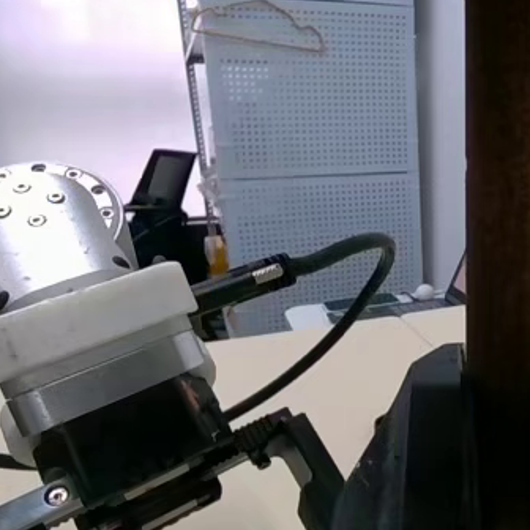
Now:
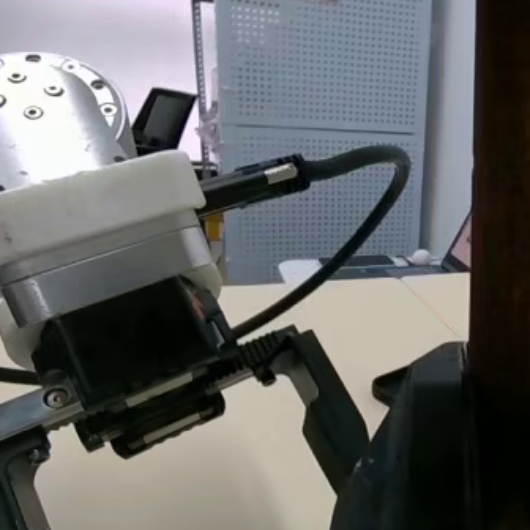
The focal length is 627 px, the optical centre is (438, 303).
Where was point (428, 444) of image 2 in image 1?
on the gripper
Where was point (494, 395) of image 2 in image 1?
on the gripper
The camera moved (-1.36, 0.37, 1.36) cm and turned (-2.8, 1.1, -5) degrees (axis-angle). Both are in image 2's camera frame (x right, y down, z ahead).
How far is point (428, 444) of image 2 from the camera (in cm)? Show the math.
Same point in image 1: it moves with the camera, so can't triangulate
Estimated depth ≈ 6.7 cm
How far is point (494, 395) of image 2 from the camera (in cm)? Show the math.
Same point in image 1: it moves with the camera, so can't triangulate
Estimated depth ≈ 7.9 cm
